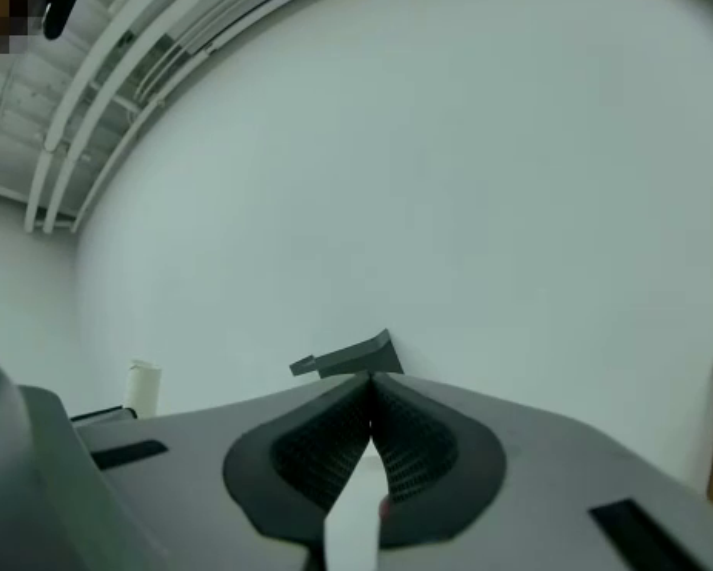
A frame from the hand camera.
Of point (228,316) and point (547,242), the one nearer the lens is point (547,242).
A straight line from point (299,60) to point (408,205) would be 27.2 in long.
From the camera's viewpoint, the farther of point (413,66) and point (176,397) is point (176,397).
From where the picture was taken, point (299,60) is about 22.5 in away.
